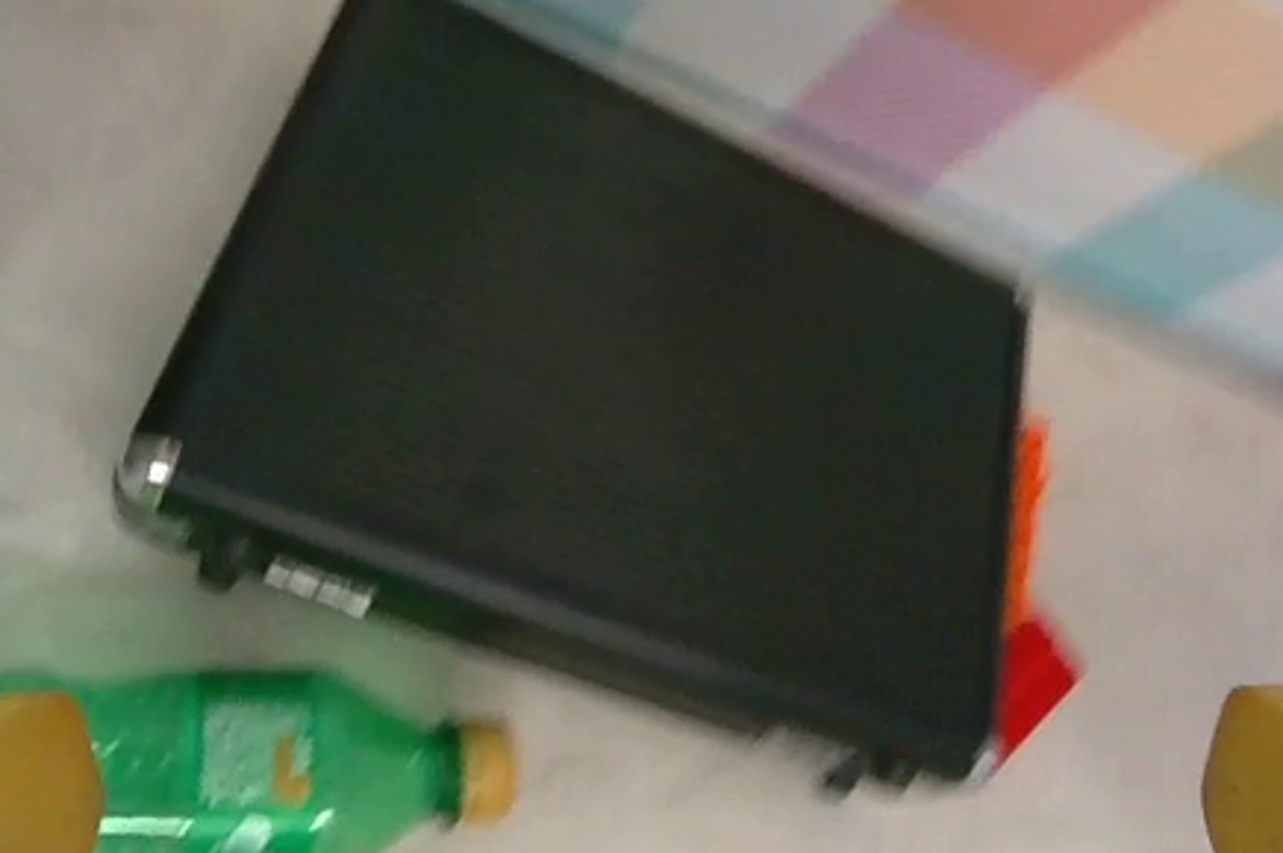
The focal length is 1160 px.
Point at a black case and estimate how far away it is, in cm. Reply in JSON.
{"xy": [542, 380], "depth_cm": 36.8}
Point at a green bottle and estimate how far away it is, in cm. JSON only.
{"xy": [254, 783], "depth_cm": 29.3}
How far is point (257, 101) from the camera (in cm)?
43.2
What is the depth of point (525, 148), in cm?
39.7
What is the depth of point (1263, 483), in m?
0.598
